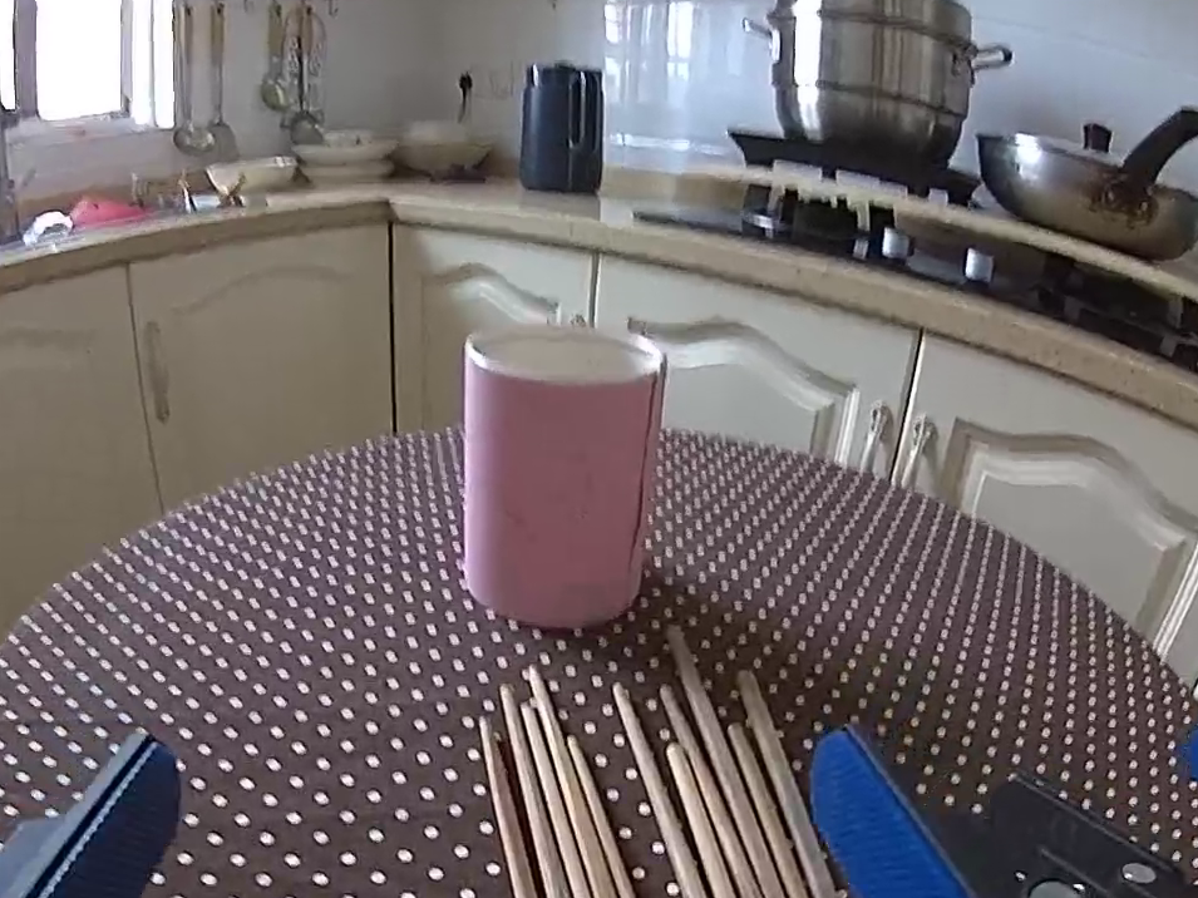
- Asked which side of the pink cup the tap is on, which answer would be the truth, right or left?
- left
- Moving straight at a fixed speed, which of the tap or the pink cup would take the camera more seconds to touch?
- the tap
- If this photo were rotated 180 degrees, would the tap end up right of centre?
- yes
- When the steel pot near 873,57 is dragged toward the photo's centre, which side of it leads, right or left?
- left
